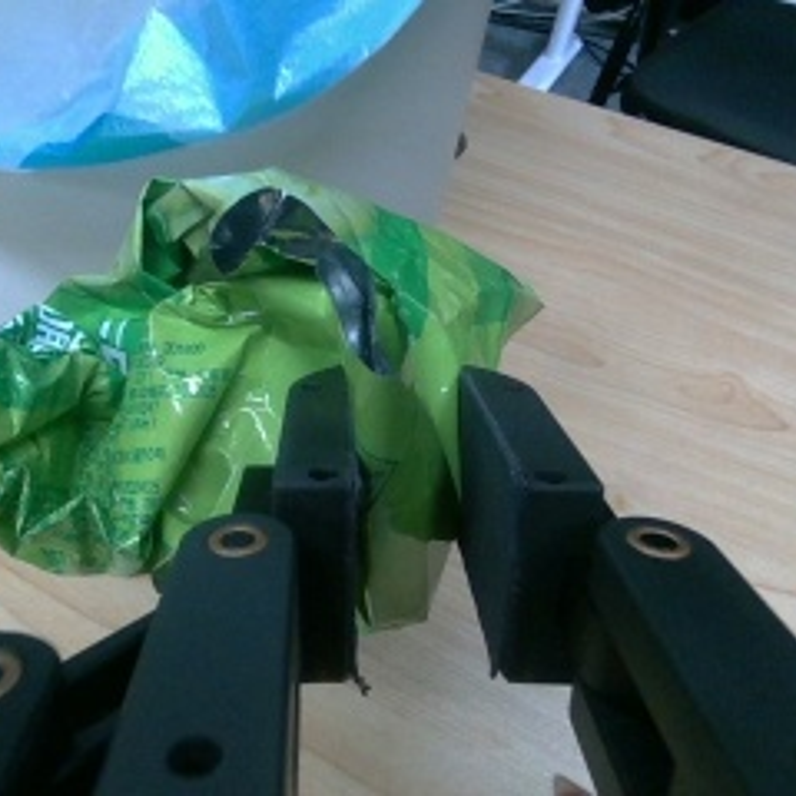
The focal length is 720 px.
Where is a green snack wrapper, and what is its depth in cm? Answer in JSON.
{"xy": [67, 432], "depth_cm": 10.7}
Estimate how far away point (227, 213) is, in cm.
10.7
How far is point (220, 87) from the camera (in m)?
0.124
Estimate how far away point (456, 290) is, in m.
0.112
